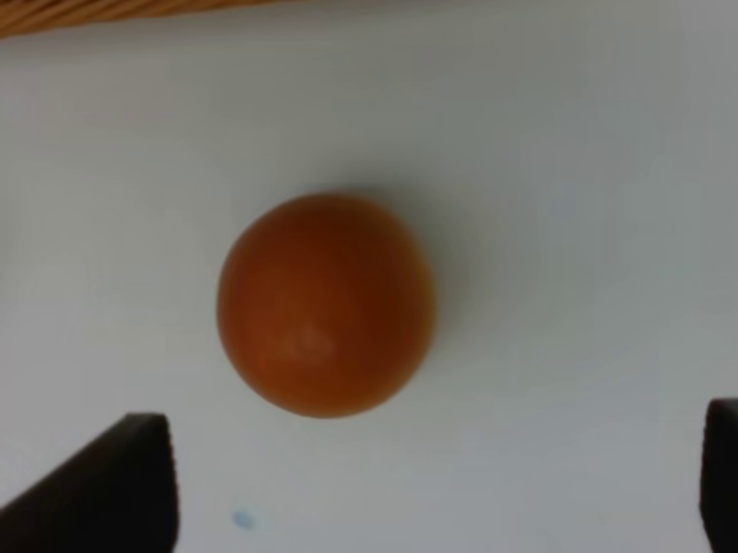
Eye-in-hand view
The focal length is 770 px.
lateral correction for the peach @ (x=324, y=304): left
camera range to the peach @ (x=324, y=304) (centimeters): 21.0
